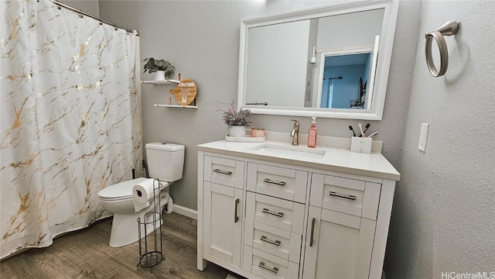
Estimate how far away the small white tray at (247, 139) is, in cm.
165.8
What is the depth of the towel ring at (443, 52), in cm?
79.9
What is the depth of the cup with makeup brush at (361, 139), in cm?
139.1
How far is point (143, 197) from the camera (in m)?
1.642
